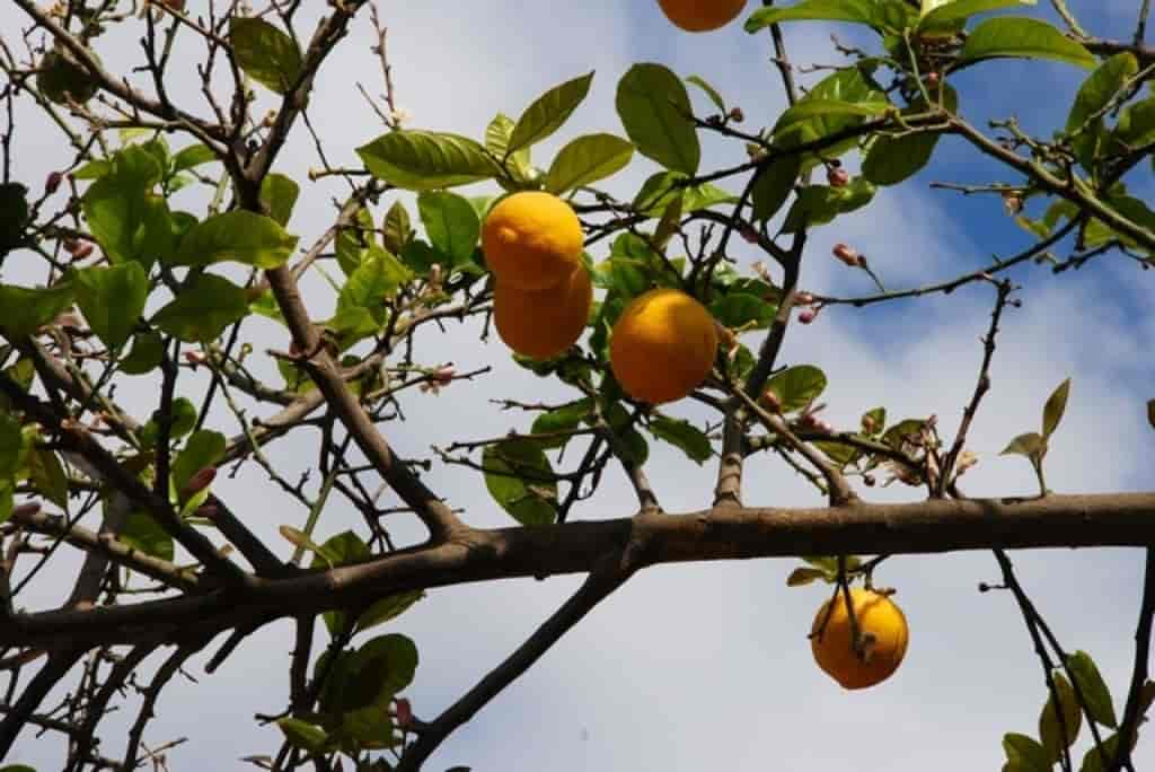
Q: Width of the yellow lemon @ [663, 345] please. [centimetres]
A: 6 centimetres
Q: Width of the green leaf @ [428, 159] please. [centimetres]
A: 3 centimetres
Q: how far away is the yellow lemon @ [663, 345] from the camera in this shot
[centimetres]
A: 128 centimetres
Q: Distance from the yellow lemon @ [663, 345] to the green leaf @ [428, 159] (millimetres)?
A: 177 millimetres
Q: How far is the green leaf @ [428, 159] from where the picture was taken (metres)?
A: 1.26 metres
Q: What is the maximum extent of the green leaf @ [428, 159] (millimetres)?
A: 84 millimetres
